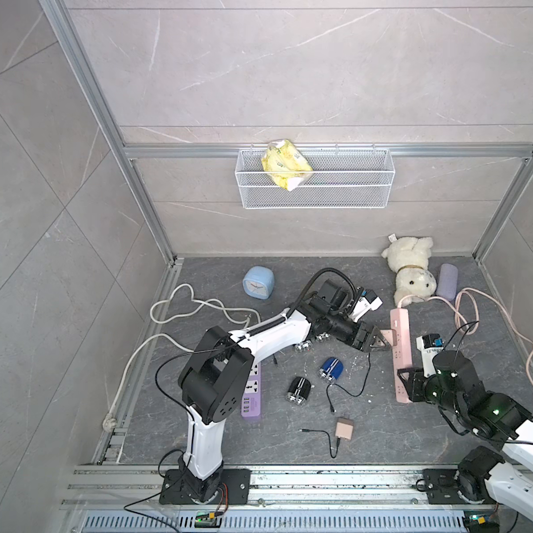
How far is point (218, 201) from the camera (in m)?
1.091
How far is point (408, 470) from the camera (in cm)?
78.5
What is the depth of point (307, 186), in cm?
89.6
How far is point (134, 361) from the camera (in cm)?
100.9
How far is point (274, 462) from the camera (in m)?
0.786
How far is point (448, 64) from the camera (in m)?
0.786
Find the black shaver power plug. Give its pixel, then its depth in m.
(299, 390), 0.873 m
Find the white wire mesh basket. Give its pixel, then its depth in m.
(338, 180), 0.908 m
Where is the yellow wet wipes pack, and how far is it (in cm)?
(282, 161), 87.9 cm
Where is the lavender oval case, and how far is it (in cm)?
(447, 278), 112.5 cm
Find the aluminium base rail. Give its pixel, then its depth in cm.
(90, 500), 74.1 cm
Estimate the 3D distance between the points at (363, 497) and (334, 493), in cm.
6.8
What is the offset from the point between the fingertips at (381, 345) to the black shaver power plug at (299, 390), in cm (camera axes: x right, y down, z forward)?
-21.1, 13.0, 5.4
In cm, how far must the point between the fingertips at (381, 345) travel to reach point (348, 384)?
17.3
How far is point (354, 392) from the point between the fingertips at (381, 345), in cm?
17.7
